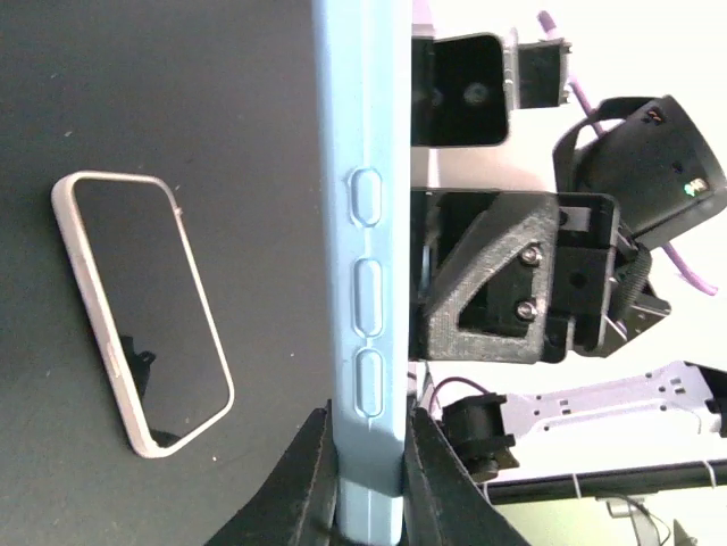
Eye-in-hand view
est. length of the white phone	152 millimetres
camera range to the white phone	237 millimetres
